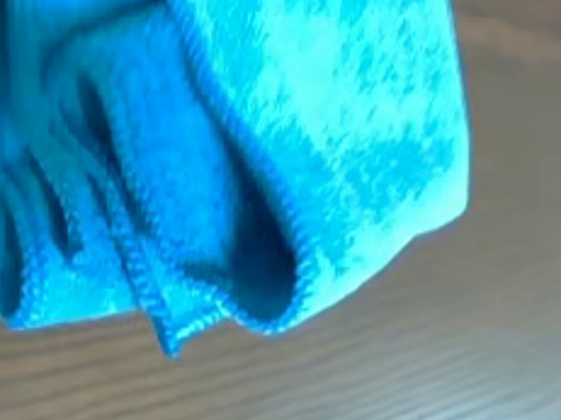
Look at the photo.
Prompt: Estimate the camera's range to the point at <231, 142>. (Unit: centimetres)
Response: 18.7 centimetres

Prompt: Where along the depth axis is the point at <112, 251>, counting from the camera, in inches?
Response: 7.0 inches

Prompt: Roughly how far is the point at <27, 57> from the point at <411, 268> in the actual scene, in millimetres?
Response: 173 millimetres

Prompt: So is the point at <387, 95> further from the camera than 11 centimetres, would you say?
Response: yep

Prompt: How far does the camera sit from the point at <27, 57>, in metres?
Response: 0.164 metres

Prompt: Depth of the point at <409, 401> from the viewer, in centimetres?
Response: 28.7 centimetres

